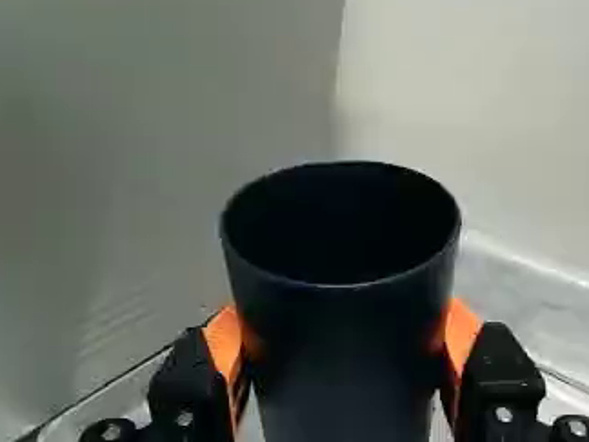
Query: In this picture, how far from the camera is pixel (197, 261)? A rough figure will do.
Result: 34 cm
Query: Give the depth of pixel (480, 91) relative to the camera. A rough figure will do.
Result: 40 cm
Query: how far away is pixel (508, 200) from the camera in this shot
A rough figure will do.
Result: 41 cm
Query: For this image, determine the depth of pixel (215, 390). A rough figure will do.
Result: 13 cm
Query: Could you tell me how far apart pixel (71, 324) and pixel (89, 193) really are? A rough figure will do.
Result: 8 cm
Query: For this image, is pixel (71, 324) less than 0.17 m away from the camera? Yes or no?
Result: no
